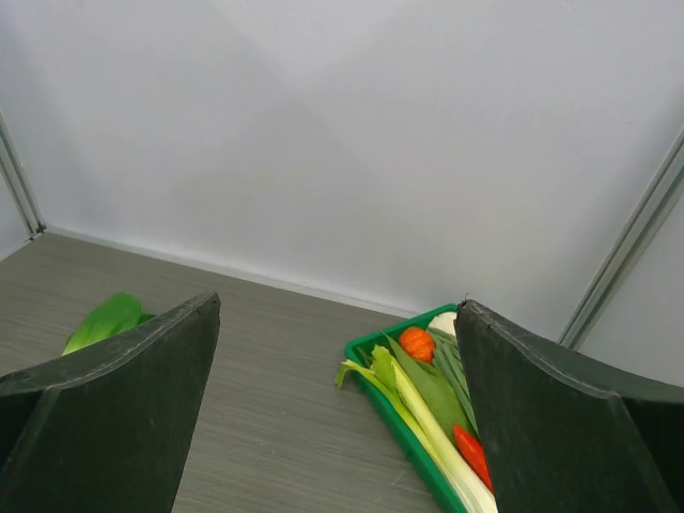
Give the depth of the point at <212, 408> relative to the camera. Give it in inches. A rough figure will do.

About 25 inches.

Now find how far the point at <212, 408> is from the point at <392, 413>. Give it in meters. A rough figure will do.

~0.27 meters

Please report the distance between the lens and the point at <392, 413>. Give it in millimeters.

584 millimeters from the camera.

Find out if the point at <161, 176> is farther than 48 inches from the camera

No.

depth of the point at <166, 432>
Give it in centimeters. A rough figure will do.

11 centimeters.

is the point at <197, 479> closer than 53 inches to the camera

Yes.

